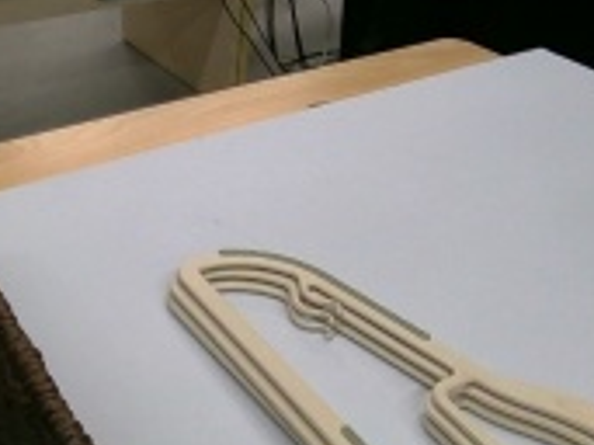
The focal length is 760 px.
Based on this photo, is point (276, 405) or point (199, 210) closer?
point (276, 405)

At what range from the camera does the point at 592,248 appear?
0.48 metres

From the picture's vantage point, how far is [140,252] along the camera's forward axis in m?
0.43

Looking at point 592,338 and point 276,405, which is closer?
point 276,405

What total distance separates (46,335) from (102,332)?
27 millimetres

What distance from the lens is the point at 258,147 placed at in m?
0.55

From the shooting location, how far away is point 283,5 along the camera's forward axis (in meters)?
2.08

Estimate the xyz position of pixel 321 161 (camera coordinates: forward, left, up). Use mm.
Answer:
(536, -15, 42)

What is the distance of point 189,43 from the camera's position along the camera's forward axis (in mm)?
2003

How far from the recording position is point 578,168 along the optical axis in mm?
569

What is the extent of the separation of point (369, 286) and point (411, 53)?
0.41 metres

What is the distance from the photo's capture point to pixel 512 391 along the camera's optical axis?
0.36 meters

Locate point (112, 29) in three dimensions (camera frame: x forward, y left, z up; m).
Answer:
(2.336, 0.584, 0.608)

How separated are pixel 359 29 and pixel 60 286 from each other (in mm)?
1365

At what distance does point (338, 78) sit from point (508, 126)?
0.551 ft

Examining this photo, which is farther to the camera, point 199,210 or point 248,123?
point 248,123

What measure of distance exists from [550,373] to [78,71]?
190.5cm

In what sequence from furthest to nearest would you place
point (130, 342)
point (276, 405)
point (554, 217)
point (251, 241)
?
1. point (554, 217)
2. point (251, 241)
3. point (130, 342)
4. point (276, 405)

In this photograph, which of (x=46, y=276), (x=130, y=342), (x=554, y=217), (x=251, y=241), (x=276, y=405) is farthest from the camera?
(x=554, y=217)

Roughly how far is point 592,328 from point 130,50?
199.1 cm

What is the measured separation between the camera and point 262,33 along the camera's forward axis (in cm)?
193.5

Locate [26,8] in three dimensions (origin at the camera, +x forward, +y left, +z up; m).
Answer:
(1.487, 0.553, 0.435)

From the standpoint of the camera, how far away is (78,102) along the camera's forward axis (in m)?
1.91
